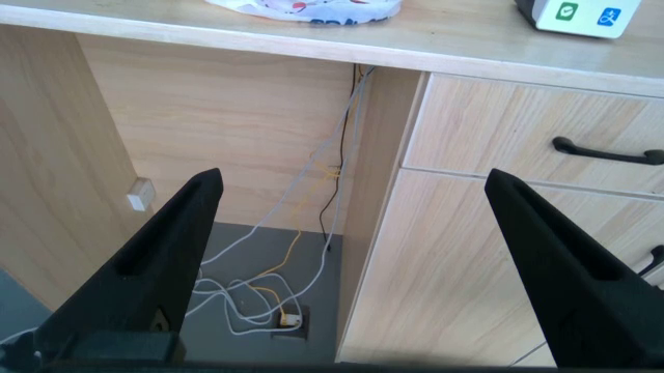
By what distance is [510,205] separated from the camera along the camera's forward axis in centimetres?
11.5

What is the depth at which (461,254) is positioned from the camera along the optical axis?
56.5 cm

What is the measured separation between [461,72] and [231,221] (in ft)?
3.84

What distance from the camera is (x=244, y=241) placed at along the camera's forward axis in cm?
130.3

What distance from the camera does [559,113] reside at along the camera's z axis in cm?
37.0

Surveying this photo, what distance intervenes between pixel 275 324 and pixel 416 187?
0.84 m

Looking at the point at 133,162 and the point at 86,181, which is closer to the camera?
the point at 86,181

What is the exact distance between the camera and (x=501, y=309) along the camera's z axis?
2.247ft

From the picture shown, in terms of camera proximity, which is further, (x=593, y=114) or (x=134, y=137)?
(x=134, y=137)

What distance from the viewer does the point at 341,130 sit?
3.318ft

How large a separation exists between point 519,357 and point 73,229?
1215mm

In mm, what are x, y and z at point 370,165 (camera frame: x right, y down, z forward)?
(77, -55, 682)

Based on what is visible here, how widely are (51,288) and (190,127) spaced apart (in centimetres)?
56.2

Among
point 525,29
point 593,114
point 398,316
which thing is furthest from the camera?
point 398,316

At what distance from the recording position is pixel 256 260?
1.26m

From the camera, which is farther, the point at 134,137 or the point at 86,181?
the point at 134,137

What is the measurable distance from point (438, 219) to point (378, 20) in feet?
0.93

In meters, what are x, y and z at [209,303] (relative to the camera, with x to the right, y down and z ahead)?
(-0.409, 0.367, 1.158)

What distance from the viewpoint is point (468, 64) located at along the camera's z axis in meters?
0.34

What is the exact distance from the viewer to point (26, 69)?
2.507ft

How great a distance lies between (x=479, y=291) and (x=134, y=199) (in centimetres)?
110.2

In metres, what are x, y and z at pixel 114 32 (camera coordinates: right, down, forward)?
(-0.213, -0.158, 0.339)

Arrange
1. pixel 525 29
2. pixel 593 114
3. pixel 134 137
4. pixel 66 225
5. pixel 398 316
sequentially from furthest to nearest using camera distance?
pixel 134 137 > pixel 66 225 > pixel 398 316 > pixel 525 29 > pixel 593 114
